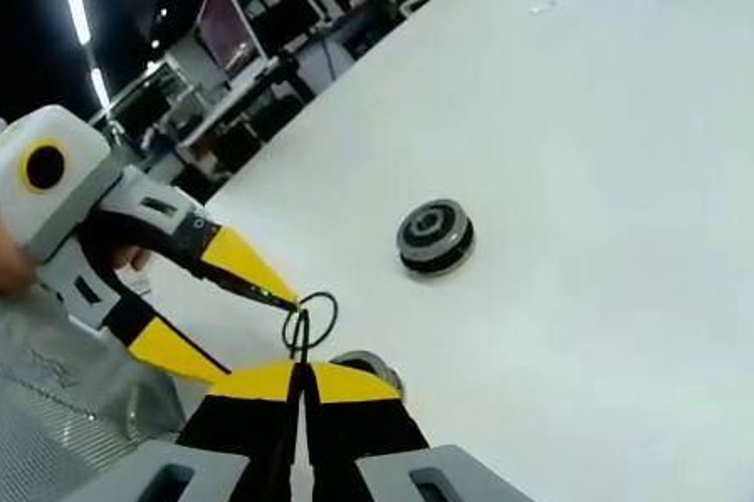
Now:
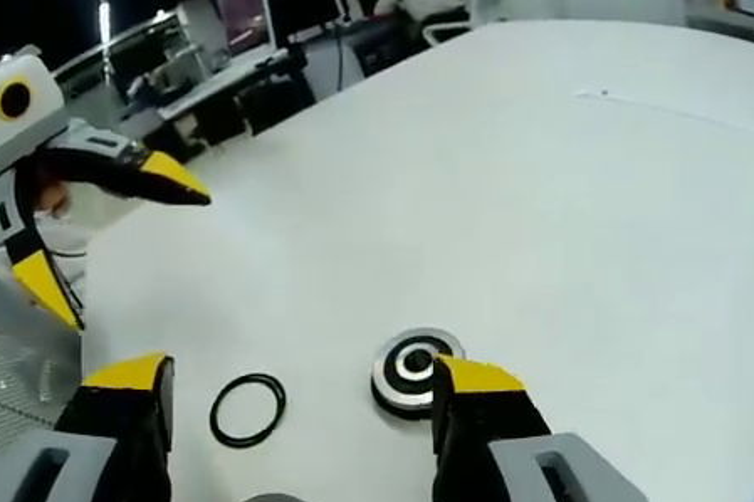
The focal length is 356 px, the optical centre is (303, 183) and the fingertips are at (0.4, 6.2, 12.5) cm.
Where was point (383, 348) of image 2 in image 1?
[402, 225]
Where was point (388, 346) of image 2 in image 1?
[406, 223]
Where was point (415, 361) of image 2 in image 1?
[426, 222]
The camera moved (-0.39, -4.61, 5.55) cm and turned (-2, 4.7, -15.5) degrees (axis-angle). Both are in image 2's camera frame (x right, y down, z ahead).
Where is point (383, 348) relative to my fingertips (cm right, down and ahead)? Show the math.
In image 1: (402, 225)
Lens distortion: too large to triangulate
Estimated depth ≈ 14.8 cm
Right of the camera ≈ 3.7 cm
Down from the camera ≈ 7.6 cm
Offset = (right, down, depth) - fingertips = (3.7, 7.6, 14.8) - (0.4, 6.2, 12.5) = (3.3, 1.4, 2.3) cm
Between the fingers? no
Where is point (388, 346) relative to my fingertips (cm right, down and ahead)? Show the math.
In image 1: (406, 223)
Lens distortion: too large to triangulate
Estimated depth ≈ 14.8 cm
Right of the camera ≈ 3.9 cm
Down from the camera ≈ 7.5 cm
Offset = (right, down, depth) - fingertips = (3.9, 7.5, 14.8) - (0.4, 6.2, 12.5) = (3.5, 1.3, 2.3) cm
Between the fingers? no
